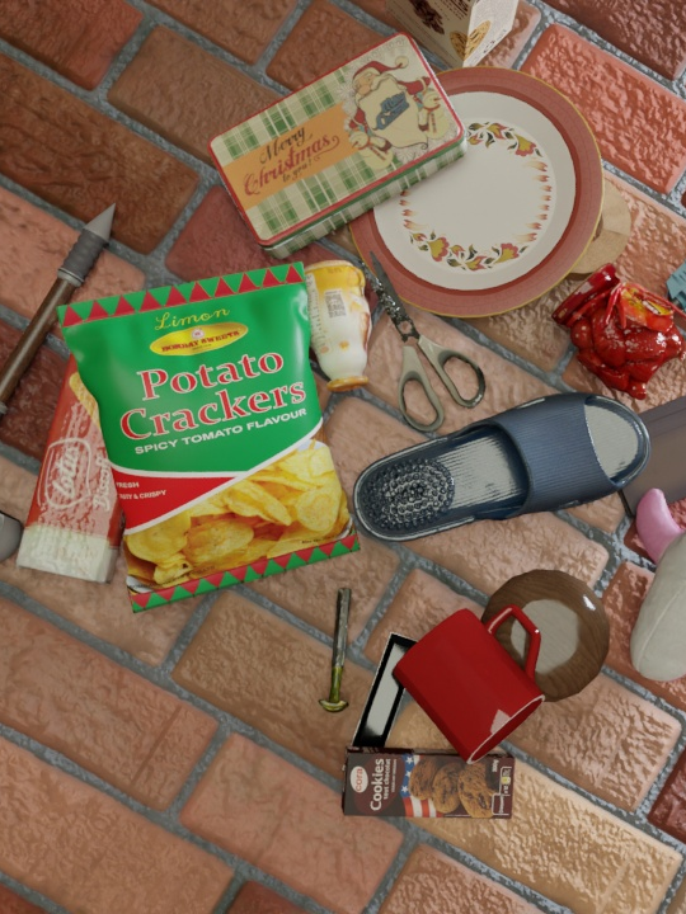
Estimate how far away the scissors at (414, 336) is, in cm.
101.6
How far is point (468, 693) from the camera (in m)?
0.93
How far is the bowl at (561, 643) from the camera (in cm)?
101.5
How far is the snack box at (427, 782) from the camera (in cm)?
98.4
